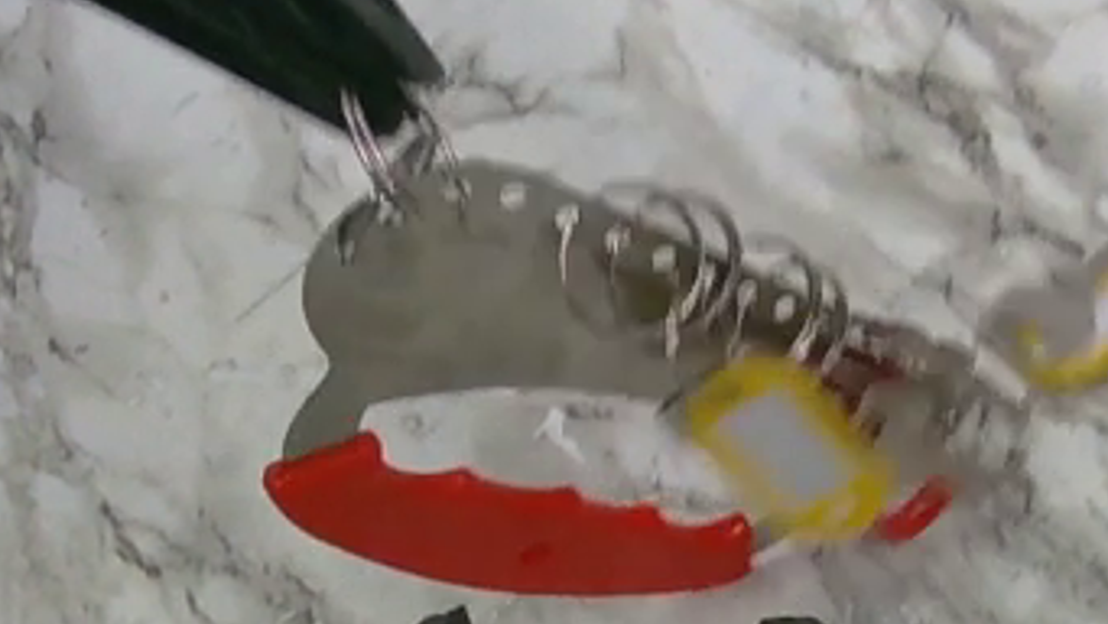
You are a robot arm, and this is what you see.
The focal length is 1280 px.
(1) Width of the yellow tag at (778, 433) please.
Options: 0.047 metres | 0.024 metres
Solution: 0.024 metres
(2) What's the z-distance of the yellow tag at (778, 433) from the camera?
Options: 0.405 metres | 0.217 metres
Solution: 0.217 metres
